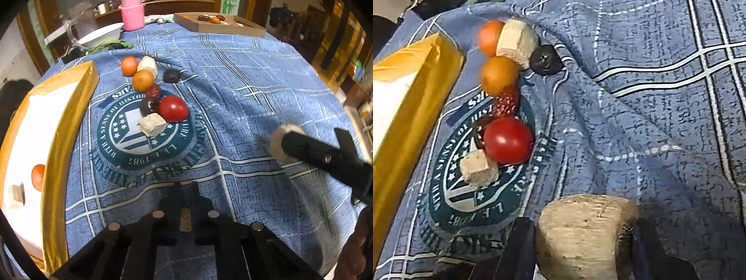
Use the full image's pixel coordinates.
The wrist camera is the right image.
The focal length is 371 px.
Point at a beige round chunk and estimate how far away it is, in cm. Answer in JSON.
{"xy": [586, 250], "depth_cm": 11.1}
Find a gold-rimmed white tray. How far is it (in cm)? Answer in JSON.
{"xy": [383, 164], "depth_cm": 28.8}
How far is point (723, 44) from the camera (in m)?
0.192
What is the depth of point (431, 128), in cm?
33.4
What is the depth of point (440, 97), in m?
0.342
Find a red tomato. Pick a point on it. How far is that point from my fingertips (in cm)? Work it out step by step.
Where the fingertips would meet: pixel (581, 234), depth ≈ 12.9 cm
Red tomato: pixel (509, 140), depth ≈ 22.2 cm
Ahead = object depth - fingertip depth = 22.2 - 12.9 = 9.3 cm
Right of the fingertips ≈ -4.3 cm
Down from the fingertips ≈ -3.2 cm
Distance = √(ahead² + right² + down²) = √(9.3² + (-4.3)² + (-3.2)²) = 10.7 cm
